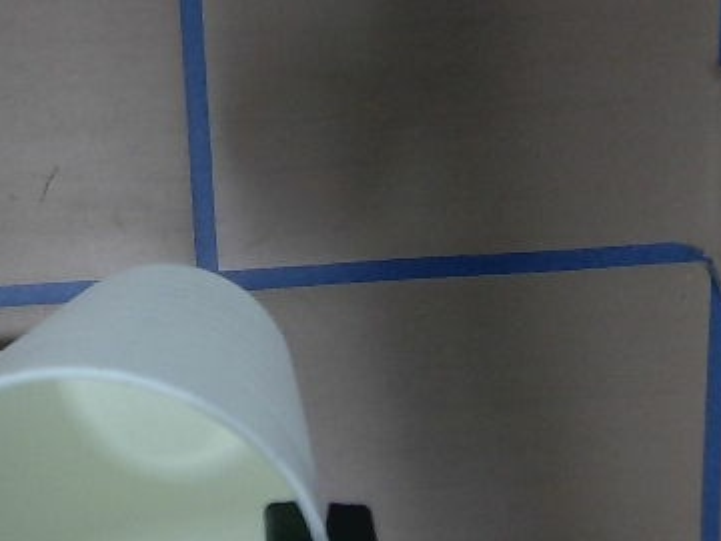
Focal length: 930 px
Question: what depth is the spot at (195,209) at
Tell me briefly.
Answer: From the lens, the spot at (195,209) is about 16.5 in away.

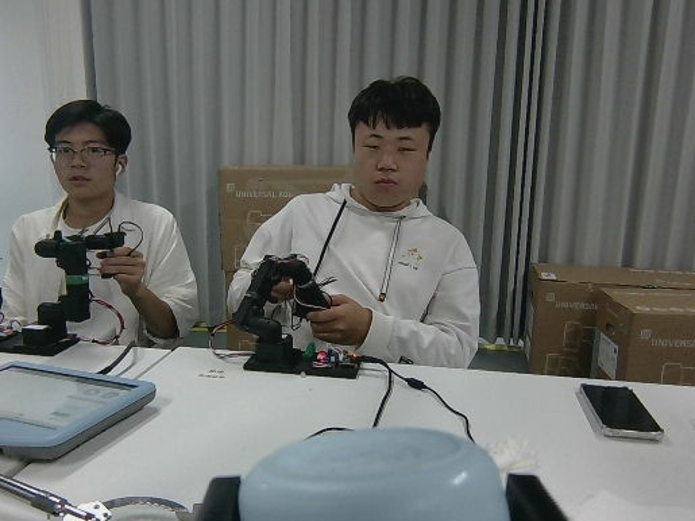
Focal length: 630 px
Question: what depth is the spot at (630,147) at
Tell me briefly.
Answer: From the lens, the spot at (630,147) is about 121.6 in away.

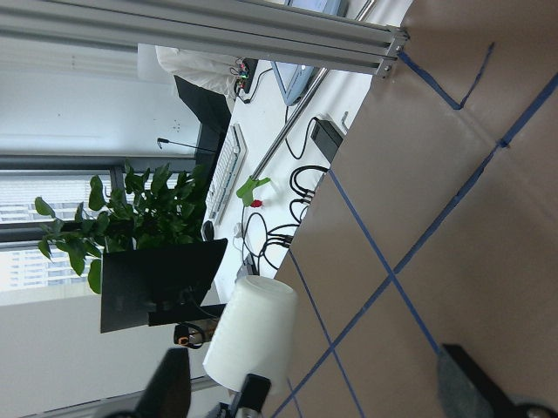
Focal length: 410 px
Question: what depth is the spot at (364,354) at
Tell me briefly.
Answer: From the lens, the spot at (364,354) is about 26.9 in away.

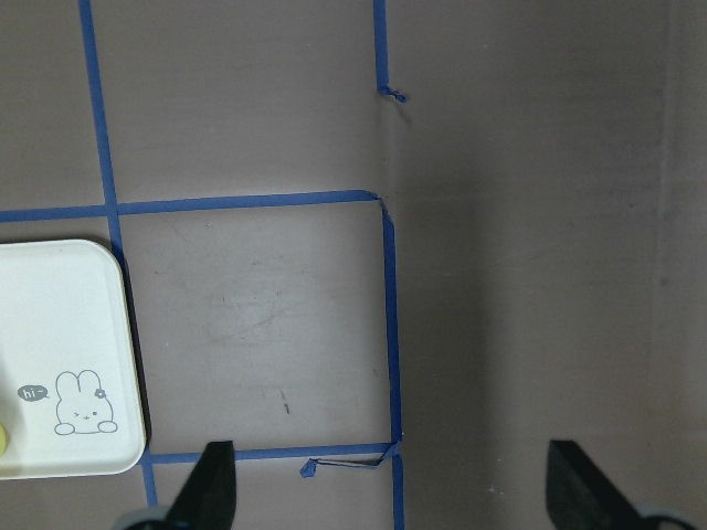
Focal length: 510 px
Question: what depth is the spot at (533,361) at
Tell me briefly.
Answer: From the lens, the spot at (533,361) is about 18.6 in away.

